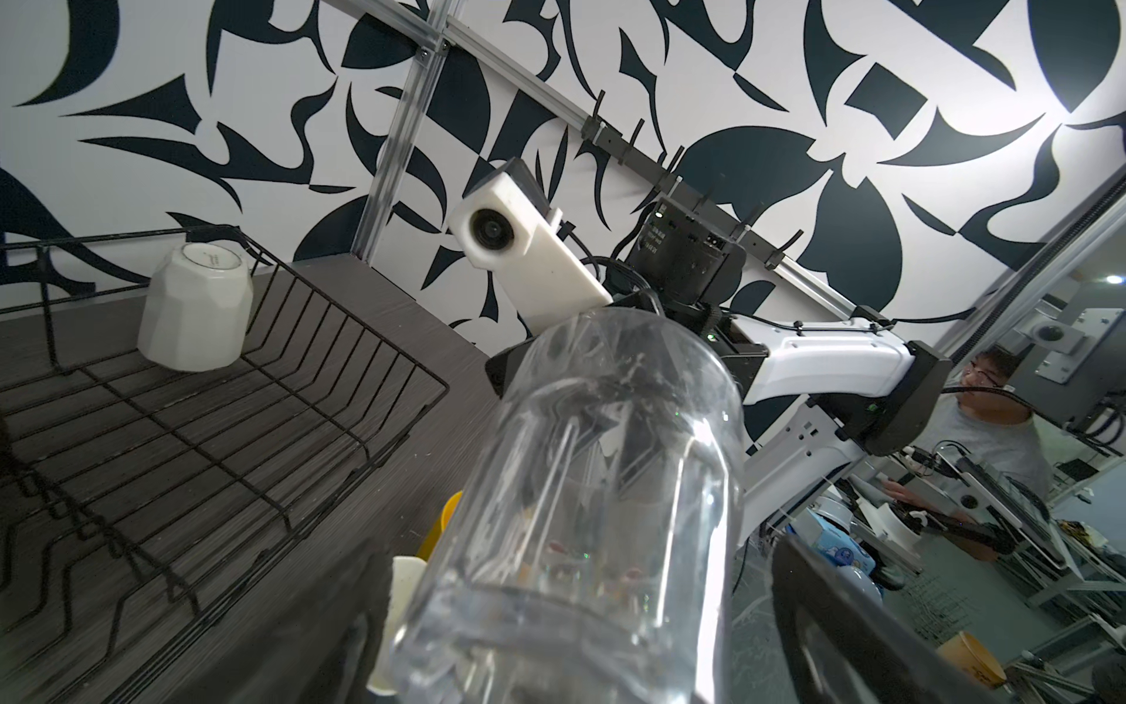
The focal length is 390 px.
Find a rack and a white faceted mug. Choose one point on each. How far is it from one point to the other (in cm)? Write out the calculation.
Rack: at (170, 477), depth ≈ 35.9 cm
White faceted mug: at (201, 291), depth ≈ 38.4 cm
Difference in the image plane ≈ 16.2 cm
Depth difference = 38.4 - 35.9 = 2.5 cm
Distance = √(difference in the image plane² + depth difference²) = √(16.2² + 2.5²) = 16.4 cm
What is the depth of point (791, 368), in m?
0.325
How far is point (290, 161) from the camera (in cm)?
61.2
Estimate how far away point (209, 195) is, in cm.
53.3
